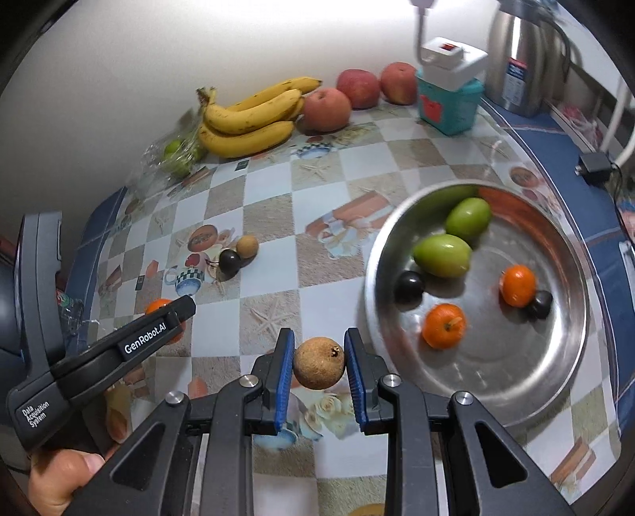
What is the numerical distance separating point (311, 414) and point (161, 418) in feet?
0.538

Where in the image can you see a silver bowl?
(516, 380)

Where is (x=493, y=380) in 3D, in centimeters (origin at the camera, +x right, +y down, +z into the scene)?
(15.6, 9.4, 15.7)

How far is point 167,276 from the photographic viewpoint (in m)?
0.296

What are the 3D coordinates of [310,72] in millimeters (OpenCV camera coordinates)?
(-10, -361, 329)

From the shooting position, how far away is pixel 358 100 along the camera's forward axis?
31.5 centimetres

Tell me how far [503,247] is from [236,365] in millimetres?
302

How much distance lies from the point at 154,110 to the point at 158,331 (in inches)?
20.53

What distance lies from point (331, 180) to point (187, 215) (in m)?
0.224

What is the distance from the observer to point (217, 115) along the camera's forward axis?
1.010ft

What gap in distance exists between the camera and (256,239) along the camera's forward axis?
0.906 ft

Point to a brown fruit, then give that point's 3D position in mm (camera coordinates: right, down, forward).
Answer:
(320,362), at (2, 40, 104)

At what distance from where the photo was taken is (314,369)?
4.07 inches

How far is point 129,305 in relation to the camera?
0.299 meters

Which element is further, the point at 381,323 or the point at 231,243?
the point at 231,243

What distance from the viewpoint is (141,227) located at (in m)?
0.360

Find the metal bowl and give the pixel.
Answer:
[555,357]

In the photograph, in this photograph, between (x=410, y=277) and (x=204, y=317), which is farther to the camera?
(x=204, y=317)

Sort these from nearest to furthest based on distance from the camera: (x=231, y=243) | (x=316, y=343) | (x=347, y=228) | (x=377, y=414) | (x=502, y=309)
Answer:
(x=377, y=414), (x=316, y=343), (x=502, y=309), (x=347, y=228), (x=231, y=243)

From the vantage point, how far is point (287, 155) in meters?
0.320
